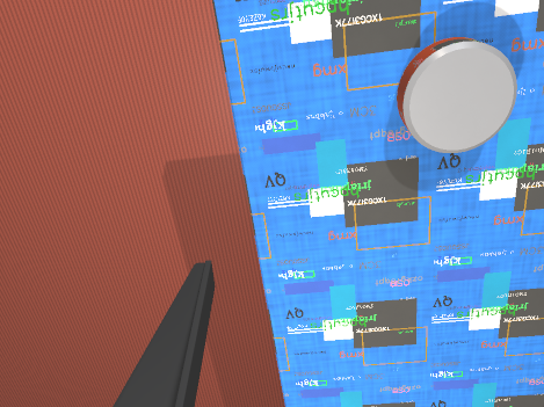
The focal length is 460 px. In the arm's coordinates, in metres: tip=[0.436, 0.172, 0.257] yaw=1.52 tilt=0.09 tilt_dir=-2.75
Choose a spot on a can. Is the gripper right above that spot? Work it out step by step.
Can: at (456, 94)
Going straight down, the gripper lands at: (337, 57)
Error right in the picture ≈ 0.088 m
Error up in the picture ≈ -0.022 m
Picture right, in the arm's axes = (cos(yaw), sin(yaw)) = (cos(1.52), sin(1.52)) = (0.051, 0.999)
Picture up, in the arm's axes = (-sin(yaw), cos(yaw)) = (-0.999, 0.051)
Move = error right × picture right + error up × picture up = 0.088 × (0.051, 0.999) + (-0.022) × (-0.999, 0.051) = (0.026, 0.087) m
Target = tip + move = (0.436, 0.172) + (0.026, 0.087) = (0.462, 0.259) m
Length of the move = √(0.026² + 0.087²) = 0.091 m
Lined up (within 0.02 m)? 0.091 ≥ 0.02, so no
